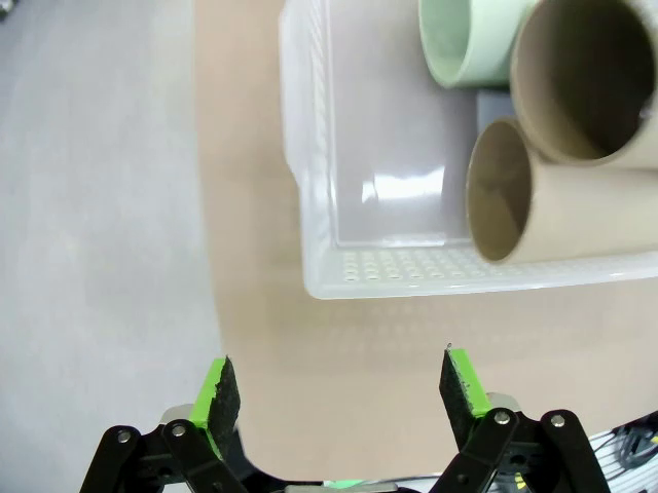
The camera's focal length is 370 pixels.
How far is the surface at (489, 332) from me, looking through this camera (meters)?

About 0.275 m

When you look at this photo, can you tell me which of the two, the surface at (510, 241) or the surface at (135, 383), is positioned farther away from the camera that took it?

The surface at (135, 383)

For the log: distance between the surface at (158, 163) and the surface at (272, 427) (meters)?

About 0.993 m

Camera distance of the surface at (616, 373) (meters)?

About 0.281 m

The surface at (135, 383) is how far from the surface at (510, 241) (meters)?

About 1.406 m

How far does the surface at (616, 373) sit from the surface at (489, 332) (meters)?

About 0.172 m

Distance of the surface at (17, 136) from the lens (meters)?

About 1.047 m

Does the gap between the lens and the surface at (158, 163) exceed 3 m? Write 1 for yes and 0 for no.

0

